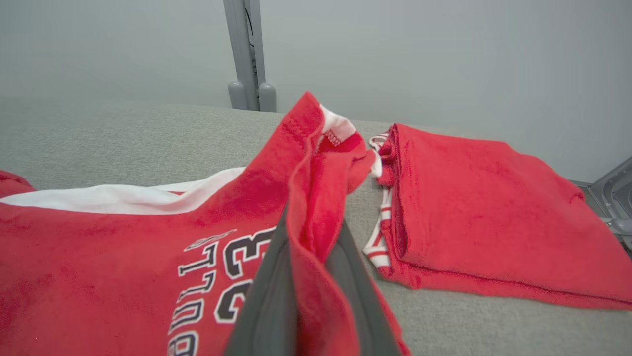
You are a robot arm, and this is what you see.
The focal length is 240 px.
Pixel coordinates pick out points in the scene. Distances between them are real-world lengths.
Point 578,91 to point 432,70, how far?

About 13.0 inches.

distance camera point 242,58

That's 19.9 inches.

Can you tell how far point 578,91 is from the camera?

Close to 19.3 inches.

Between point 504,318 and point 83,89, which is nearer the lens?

Point 504,318 is nearer the lens.

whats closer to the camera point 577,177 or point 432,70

Point 432,70, I think.

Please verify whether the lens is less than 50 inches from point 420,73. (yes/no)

Yes.

